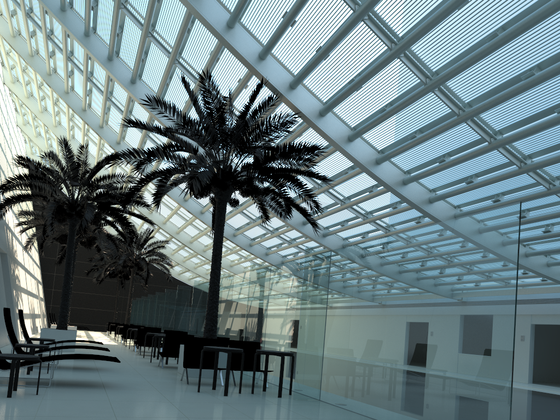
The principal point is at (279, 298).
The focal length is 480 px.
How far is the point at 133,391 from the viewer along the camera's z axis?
747 cm

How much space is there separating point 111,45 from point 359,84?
892 centimetres

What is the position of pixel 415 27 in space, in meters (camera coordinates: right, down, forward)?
(2.48, -4.98, 8.74)

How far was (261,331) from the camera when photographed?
1093cm

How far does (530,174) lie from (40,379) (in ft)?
34.6

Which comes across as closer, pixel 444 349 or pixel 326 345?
pixel 444 349

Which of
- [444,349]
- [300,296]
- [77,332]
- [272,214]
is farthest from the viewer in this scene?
[77,332]

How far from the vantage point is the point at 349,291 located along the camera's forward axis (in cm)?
776

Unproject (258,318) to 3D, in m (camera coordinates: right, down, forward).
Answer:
(-0.49, 0.45, 10.91)

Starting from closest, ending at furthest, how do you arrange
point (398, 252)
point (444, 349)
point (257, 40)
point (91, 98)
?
point (444, 349), point (398, 252), point (257, 40), point (91, 98)

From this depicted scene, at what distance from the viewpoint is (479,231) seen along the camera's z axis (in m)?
5.32

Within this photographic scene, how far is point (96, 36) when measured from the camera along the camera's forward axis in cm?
1551

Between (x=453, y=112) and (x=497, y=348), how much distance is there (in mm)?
6480

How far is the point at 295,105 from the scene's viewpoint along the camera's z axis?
1145 cm

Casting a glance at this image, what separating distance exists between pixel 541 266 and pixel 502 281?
11.2 meters

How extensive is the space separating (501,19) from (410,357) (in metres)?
28.6

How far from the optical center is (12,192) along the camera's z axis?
22574 millimetres

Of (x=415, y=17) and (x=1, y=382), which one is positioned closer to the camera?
(x=1, y=382)

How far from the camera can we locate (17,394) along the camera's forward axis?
250 inches

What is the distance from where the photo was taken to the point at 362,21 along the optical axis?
29.0ft

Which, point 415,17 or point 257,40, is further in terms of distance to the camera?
point 415,17

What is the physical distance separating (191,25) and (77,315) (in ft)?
99.7

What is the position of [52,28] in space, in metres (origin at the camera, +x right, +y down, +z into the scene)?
(-8.40, -9.98, 17.62)
